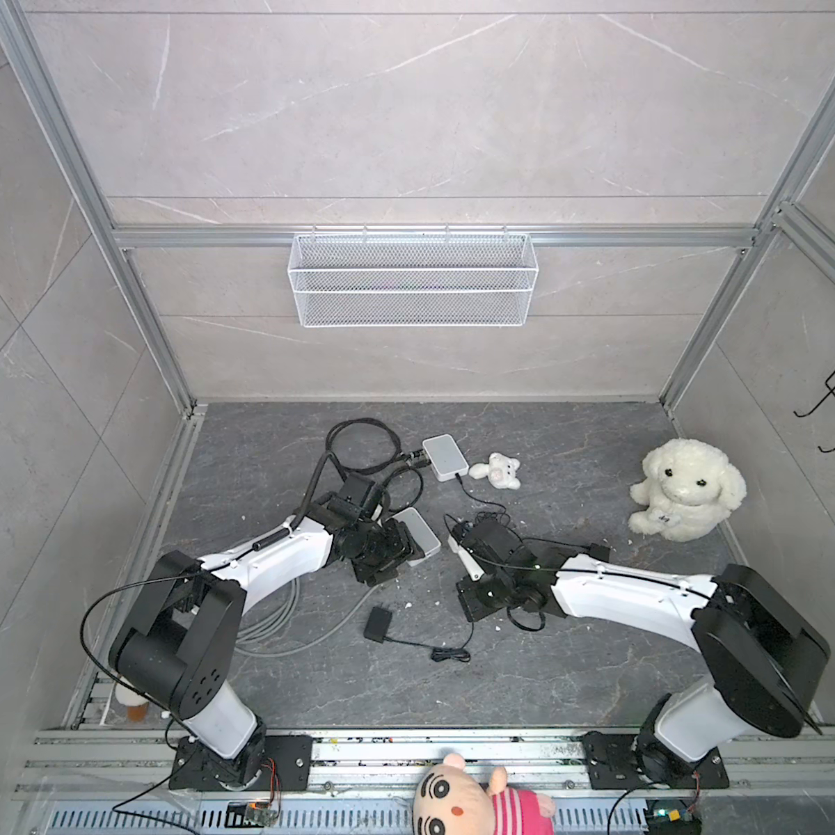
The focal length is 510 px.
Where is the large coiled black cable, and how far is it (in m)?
(346, 423), 1.173 m
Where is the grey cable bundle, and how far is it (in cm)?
(296, 590), 91.3 cm
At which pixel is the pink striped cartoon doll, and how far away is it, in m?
(456, 794), 0.659 m
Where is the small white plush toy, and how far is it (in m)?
(499, 470), 1.052 m
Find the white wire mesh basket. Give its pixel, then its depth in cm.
(451, 285), 96.2 cm
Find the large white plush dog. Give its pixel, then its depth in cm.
(687, 492), 86.9 cm
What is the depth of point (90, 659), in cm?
46.4
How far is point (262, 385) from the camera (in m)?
1.242
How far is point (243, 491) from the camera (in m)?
1.071
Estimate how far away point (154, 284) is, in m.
1.038
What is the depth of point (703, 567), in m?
0.959
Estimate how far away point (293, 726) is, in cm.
79.4
